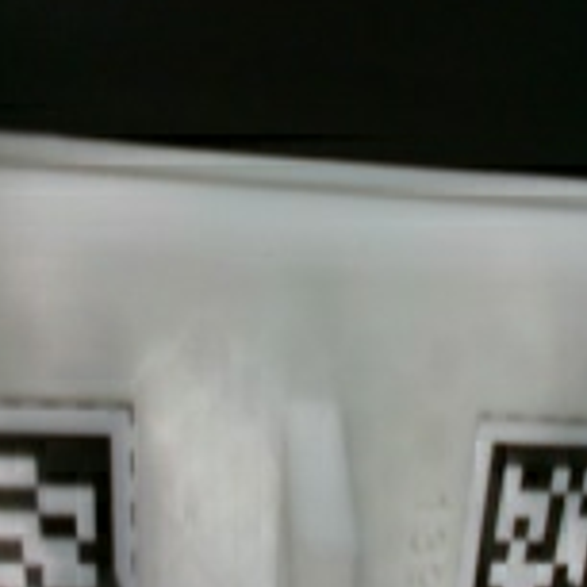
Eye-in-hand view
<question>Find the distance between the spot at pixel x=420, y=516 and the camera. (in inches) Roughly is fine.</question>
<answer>4</answer>
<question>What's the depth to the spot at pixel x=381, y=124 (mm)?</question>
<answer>88</answer>
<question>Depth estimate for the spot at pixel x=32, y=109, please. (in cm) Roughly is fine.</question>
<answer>8</answer>
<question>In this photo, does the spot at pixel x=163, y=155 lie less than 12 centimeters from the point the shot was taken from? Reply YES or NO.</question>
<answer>YES</answer>
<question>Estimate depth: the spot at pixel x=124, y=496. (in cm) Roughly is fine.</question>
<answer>8</answer>
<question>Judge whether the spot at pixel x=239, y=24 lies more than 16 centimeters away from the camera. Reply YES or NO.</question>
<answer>NO</answer>
